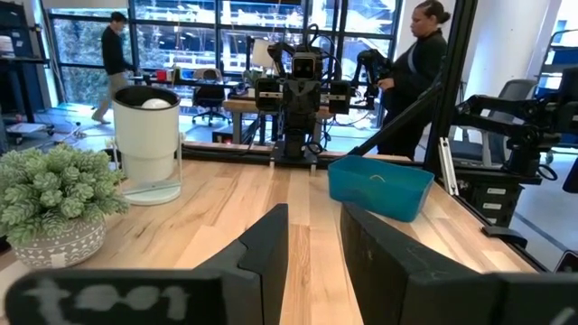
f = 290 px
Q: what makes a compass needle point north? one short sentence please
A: it lines up with the earth's magnetic field.
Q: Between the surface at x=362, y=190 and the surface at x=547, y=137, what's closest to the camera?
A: That's the surface at x=362, y=190.
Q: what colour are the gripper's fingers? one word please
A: black
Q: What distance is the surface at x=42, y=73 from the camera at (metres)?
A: It's 4.07 metres away.
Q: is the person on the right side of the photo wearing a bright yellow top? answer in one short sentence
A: no, their top is black.
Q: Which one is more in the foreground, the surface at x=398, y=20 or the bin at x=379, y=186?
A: Pretty sure it's the bin at x=379, y=186.
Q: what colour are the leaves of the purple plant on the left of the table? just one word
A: green
